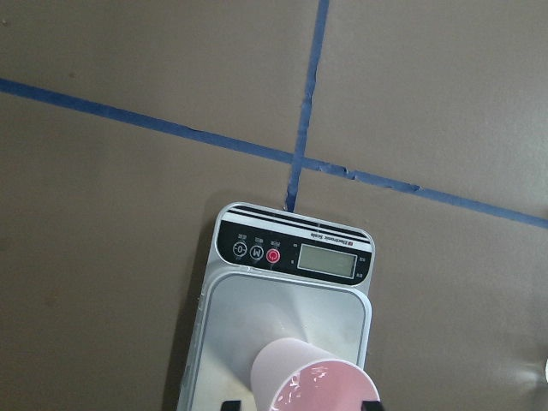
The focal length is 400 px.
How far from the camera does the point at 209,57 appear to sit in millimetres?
348

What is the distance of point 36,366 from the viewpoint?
30.7cm

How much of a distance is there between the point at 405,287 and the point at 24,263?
0.339m

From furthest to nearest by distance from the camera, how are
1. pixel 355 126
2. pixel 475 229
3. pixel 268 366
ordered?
pixel 475 229 → pixel 355 126 → pixel 268 366

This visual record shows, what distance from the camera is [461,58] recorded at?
0.422 meters

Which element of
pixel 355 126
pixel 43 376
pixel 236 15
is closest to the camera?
pixel 43 376

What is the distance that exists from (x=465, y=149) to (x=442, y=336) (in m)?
0.197

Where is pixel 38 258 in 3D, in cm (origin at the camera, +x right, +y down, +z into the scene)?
(-18.3, 3.9, 30.9)

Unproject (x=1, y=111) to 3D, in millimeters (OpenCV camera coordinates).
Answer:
(-209, -74, 304)

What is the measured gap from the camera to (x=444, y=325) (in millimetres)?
411

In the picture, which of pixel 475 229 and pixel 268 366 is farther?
pixel 475 229

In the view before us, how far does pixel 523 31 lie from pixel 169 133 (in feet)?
1.342

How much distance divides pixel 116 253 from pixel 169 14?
206 mm

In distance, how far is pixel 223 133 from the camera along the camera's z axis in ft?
1.151

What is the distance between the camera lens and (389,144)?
39.6 centimetres

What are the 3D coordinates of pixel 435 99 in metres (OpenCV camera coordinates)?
(0.167, -0.112, 0.412)

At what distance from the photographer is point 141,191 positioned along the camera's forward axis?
13.03 inches

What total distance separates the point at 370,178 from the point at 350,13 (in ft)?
0.530

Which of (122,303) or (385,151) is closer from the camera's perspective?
(122,303)

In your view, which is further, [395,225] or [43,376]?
[395,225]

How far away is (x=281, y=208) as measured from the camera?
36.4cm

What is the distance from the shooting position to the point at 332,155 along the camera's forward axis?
1.245 feet

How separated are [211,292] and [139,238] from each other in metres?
0.077
